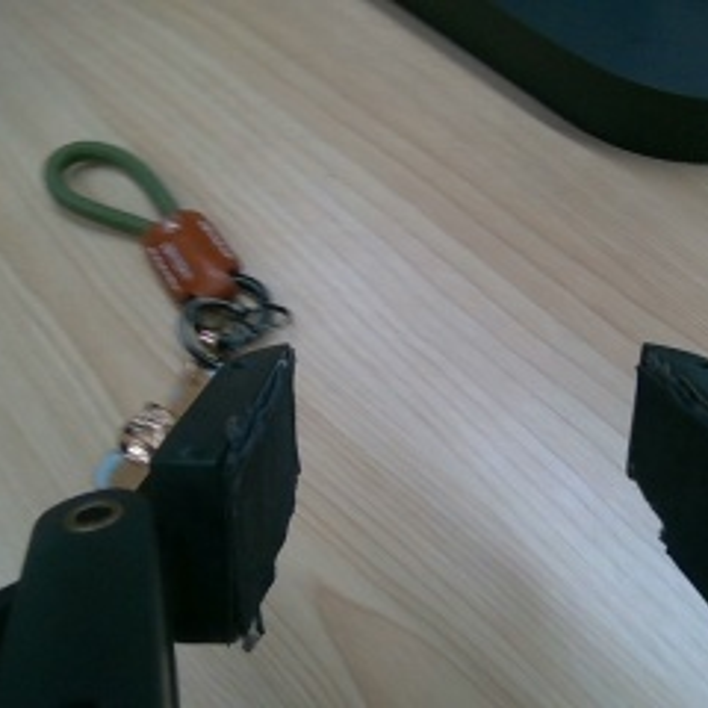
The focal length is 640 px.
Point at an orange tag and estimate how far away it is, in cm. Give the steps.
Location: (190, 255)
Endpoints: (162, 281), (225, 242)
Size in the image = √((225 - 162)² + (281 - 242)²) = 74 px
Actual size ≈ 2.5 cm
Distance = focal length · actual size / size in the image = 640 · 2.5 / 74 = 21.6 cm
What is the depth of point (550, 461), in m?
0.19
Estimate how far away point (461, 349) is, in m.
0.21
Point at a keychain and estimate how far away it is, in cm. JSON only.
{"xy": [228, 314], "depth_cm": 21.0}
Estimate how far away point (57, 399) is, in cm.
21.2
